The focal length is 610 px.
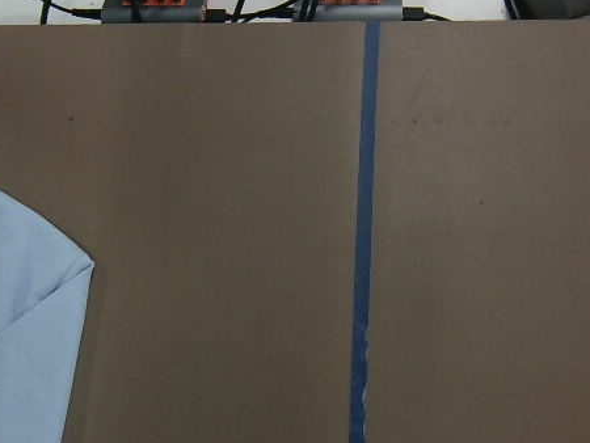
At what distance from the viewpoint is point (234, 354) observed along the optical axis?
386mm

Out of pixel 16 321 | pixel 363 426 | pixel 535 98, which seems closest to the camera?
pixel 363 426

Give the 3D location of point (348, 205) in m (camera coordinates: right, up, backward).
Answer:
(0.035, 0.011, -0.411)

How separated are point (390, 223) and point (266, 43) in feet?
0.528

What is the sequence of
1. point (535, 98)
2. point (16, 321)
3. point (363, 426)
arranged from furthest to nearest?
point (535, 98)
point (16, 321)
point (363, 426)

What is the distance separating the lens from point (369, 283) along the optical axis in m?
0.395

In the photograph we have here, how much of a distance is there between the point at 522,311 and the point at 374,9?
0.289 meters

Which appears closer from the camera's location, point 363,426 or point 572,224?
point 363,426

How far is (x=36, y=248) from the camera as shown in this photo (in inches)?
16.16

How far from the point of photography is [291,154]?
1.390 ft

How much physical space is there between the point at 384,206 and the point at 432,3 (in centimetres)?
25.3

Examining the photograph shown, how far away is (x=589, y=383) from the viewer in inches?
14.63

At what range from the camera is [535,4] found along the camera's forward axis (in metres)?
0.530

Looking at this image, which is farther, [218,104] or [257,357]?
[218,104]

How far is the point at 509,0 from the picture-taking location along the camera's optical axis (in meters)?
0.564

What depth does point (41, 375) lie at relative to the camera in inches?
15.08

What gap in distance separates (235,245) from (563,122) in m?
0.234

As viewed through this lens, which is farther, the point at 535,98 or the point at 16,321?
the point at 535,98

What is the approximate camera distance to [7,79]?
0.453 meters

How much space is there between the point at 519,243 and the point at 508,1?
271 millimetres

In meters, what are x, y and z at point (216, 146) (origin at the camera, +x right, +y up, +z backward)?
(-0.055, 0.053, -0.428)

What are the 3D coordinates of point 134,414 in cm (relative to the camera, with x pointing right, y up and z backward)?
(-10.3, -12.4, -37.7)
